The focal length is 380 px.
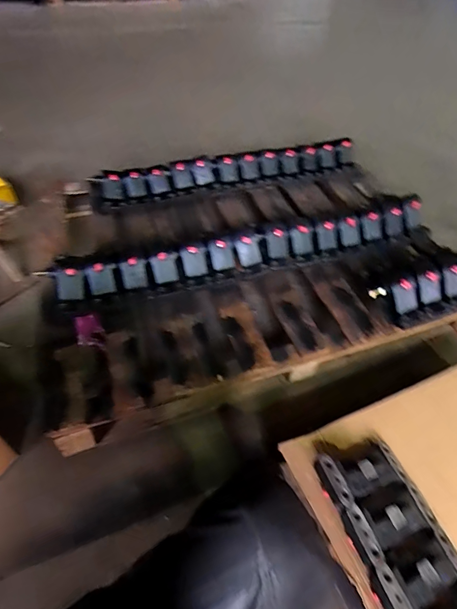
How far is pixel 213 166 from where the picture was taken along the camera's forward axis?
1.474 m

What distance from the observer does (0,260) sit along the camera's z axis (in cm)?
124.6

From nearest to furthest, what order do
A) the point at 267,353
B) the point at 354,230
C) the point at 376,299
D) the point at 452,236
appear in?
the point at 267,353 → the point at 376,299 → the point at 354,230 → the point at 452,236

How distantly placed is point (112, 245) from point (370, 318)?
0.875m

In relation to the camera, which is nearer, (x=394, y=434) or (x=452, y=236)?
(x=394, y=434)

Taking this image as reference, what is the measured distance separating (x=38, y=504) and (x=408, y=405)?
2.695ft

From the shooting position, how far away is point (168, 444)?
0.914 m

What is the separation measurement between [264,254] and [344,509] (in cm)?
77.9

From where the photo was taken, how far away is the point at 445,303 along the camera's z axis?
101.1 centimetres

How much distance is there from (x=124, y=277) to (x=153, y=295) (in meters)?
0.099

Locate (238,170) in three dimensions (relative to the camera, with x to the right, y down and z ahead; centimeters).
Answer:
(4.3, -52.2, 151.0)

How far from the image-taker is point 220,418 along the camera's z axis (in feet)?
3.102

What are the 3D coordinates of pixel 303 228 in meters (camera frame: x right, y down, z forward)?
(0.224, -0.226, 1.142)

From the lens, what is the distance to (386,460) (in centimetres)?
70.5

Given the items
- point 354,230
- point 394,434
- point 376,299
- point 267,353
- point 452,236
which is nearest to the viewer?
point 394,434

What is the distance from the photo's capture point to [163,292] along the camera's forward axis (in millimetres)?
1074

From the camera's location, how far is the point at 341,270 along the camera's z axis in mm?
1138

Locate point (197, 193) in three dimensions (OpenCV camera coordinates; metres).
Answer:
(-0.112, -0.412, 1.439)

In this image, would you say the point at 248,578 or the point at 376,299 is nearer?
the point at 248,578

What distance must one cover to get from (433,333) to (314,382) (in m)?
0.391

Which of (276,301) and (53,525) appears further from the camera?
(276,301)

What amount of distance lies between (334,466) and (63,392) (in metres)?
0.583

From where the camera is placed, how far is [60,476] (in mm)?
853
